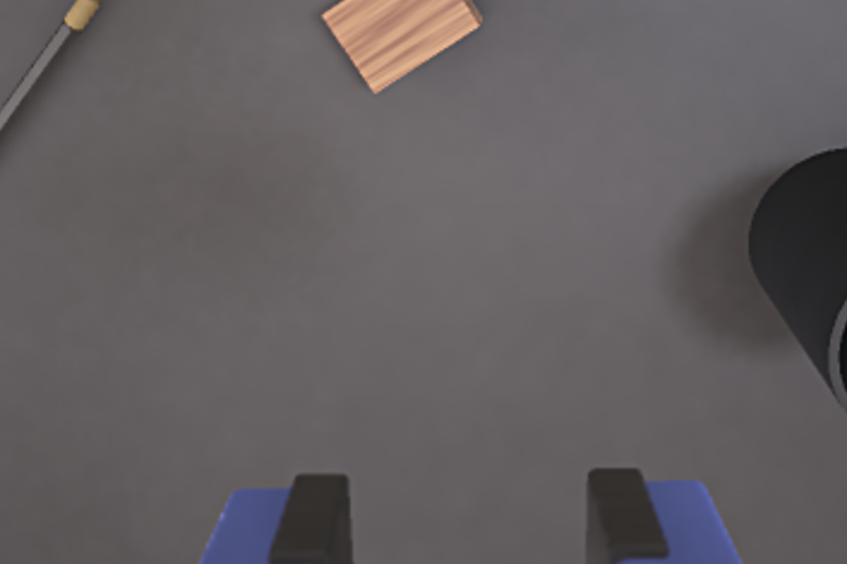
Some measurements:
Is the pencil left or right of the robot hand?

left

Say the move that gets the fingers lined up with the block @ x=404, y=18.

left: 2.2 cm and up: 5.3 cm

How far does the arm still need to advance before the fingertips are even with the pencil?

around 24.6 cm

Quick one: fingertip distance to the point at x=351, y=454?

around 29.7 cm

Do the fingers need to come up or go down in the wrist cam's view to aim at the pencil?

up

